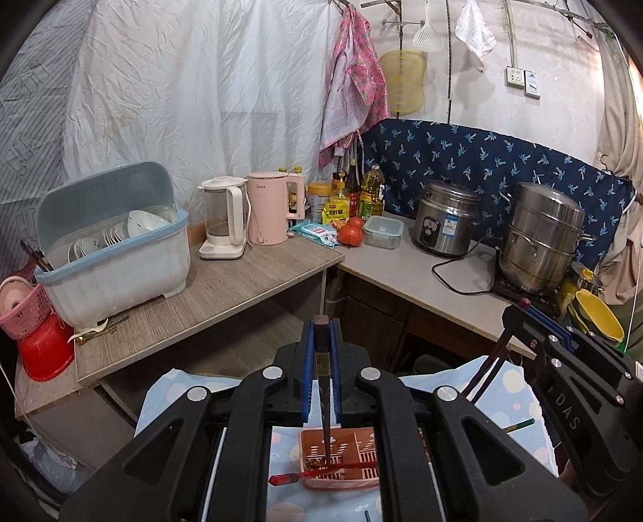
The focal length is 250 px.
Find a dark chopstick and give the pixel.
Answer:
[326,425]

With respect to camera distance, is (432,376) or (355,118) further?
(355,118)

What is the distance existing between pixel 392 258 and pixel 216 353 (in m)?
0.713

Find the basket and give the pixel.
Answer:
(341, 479)

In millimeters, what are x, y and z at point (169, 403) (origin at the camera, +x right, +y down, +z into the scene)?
(-270, 254, 323)

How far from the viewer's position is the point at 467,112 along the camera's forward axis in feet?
2.882

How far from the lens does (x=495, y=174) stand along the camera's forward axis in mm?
831

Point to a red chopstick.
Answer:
(310, 474)

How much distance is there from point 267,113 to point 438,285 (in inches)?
34.28

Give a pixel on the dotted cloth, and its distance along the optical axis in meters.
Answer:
[510, 402], 0.322 meters

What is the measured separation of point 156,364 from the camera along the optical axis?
590 mm

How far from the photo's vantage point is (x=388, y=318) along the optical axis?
34.41 inches

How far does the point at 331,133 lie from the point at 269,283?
2.669 ft

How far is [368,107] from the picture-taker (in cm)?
101.0

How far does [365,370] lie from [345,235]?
32.64 inches

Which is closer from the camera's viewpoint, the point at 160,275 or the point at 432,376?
the point at 432,376

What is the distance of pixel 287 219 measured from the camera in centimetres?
84.4

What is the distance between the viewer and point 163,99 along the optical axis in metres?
0.495

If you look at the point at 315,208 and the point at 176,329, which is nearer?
the point at 176,329

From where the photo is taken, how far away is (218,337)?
0.862m

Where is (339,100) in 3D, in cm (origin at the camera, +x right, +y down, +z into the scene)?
(8.4, -76.6, 100.1)
